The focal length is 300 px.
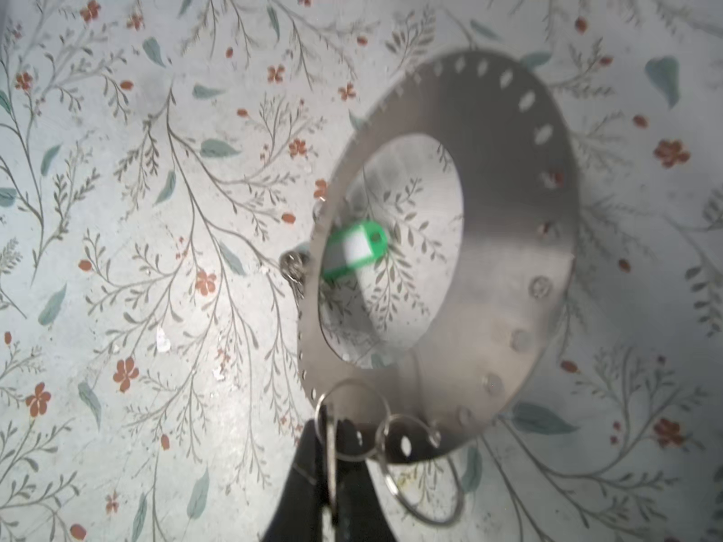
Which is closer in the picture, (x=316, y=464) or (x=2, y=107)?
(x=316, y=464)

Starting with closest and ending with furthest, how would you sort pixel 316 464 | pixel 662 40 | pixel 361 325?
pixel 316 464 → pixel 361 325 → pixel 662 40

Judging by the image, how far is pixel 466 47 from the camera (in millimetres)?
207

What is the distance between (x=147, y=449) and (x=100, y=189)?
0.170 m

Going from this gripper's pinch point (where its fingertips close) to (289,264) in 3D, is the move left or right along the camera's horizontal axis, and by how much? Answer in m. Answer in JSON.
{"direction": "left", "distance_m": 0.035}

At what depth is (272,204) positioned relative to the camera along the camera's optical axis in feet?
0.641

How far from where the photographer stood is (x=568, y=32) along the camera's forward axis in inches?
8.13

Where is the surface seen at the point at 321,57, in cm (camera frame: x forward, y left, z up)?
(21.1, 2.9, 14.2)

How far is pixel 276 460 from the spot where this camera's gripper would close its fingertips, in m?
0.101

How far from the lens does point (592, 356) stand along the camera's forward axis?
0.177 m

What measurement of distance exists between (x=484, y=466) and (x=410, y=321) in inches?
3.10

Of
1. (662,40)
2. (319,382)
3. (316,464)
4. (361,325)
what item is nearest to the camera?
(316,464)

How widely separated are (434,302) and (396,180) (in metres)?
0.075

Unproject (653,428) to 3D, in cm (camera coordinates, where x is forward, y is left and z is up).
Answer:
(17.1, -14.5, -7.4)

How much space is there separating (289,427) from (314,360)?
0.043m

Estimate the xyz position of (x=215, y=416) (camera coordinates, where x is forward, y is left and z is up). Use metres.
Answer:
(0.177, 0.088, -0.082)

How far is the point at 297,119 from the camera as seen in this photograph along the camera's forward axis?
20.4cm

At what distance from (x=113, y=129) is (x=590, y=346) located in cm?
33.8

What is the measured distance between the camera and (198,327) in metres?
0.185

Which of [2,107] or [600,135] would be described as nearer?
[600,135]

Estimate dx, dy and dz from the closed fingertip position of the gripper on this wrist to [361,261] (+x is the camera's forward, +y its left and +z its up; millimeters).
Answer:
(88, -10, 54)

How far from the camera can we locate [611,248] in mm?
185

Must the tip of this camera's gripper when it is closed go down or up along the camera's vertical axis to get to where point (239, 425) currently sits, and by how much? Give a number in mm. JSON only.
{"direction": "down", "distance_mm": 37}

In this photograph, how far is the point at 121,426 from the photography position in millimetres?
177

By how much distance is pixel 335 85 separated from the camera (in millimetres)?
207

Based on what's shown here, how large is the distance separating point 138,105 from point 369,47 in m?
0.175

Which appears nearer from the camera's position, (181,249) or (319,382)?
(319,382)
